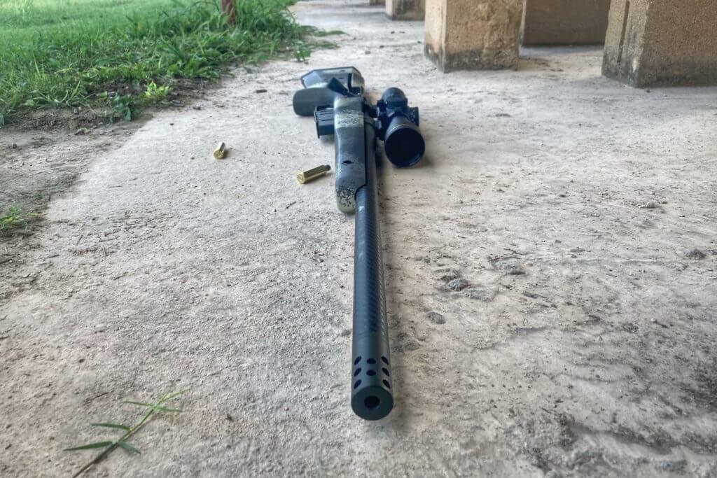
Looking at this photo, what's the depth of the bolt-action rifle at x=362, y=199? Give it in meters. Roughly is fine.
0.75 m
